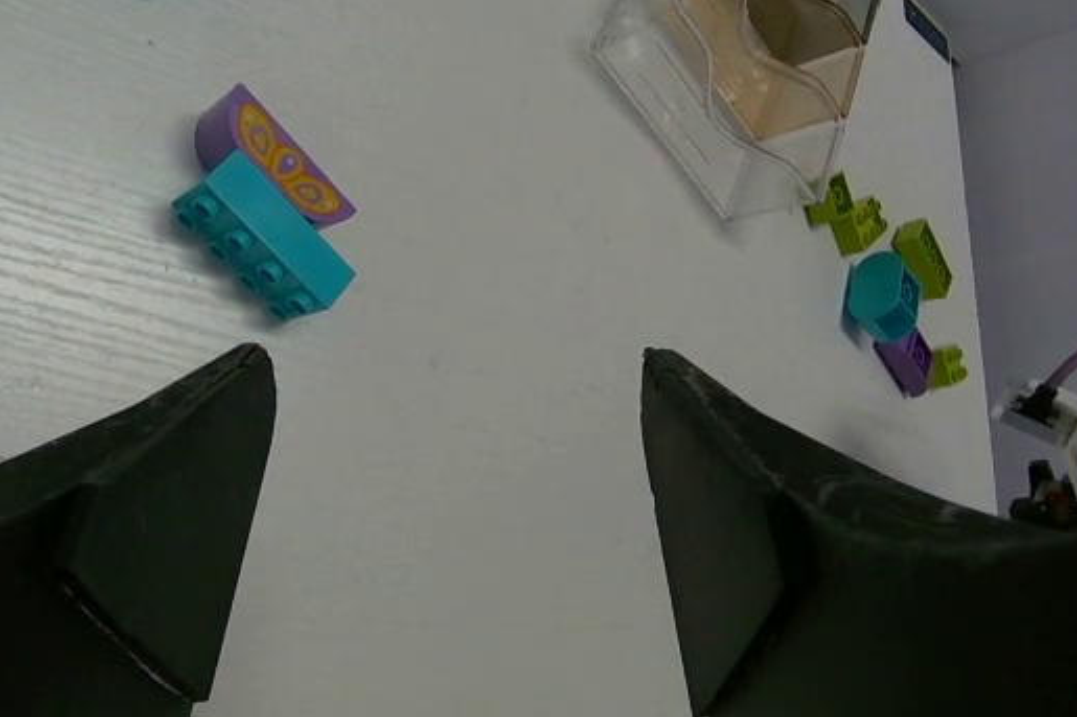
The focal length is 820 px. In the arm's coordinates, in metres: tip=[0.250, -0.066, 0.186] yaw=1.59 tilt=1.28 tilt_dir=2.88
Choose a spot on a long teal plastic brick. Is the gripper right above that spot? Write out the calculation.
Long teal plastic brick: at (237, 212)
Spot straight below the gripper: (123, 432)
Gap right in the picture ≈ 0.017 m
Gap up in the picture ≈ 0.074 m
Picture right, in the arm's axes = (cos(yaw), sin(yaw)) = (cos(1.59), sin(1.59)) = (-0.019, 1.000)
Picture up, in the arm's axes = (-sin(yaw), cos(yaw)) = (-1.000, -0.019)
Move = gap right * picture right + gap up * picture up = 0.017 * (-0.019, 1.000) + 0.074 * (-1.000, -0.019) = (-0.074, 0.016) m
Goal = tip + move = (0.250, -0.066) + (-0.074, 0.016) = (0.176, -0.050) m
Length of the move = sqrt((-0.074)^2 + 0.016^2) = 0.076 m
Lined up (within 0.02 m)? 0.076 >= 0.02, so no
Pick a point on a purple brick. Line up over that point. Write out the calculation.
Purple brick: at (237, 124)
Spot straight below the gripper: (123, 432)
Gap right in the picture ≈ 0.014 m
Gap up in the picture ≈ 0.106 m
Picture right, in the arm's axes = (cos(yaw), sin(yaw)) = (cos(1.59), sin(1.59)) = (-0.019, 1.000)
Picture up, in the arm's axes = (-sin(yaw), cos(yaw)) = (-1.000, -0.019)
Move = gap right * picture right + gap up * picture up = 0.014 * (-0.019, 1.000) + 0.106 * (-1.000, -0.019) = (-0.106, 0.012) m
Goal = tip + move = (0.250, -0.066) + (-0.106, 0.012) = (0.144, -0.054) m
Length of the move = sqrt((-0.106)^2 + 0.012^2) = 0.107 m
Lined up before the move (within 0.02 m)? 0.107 >= 0.02, so no
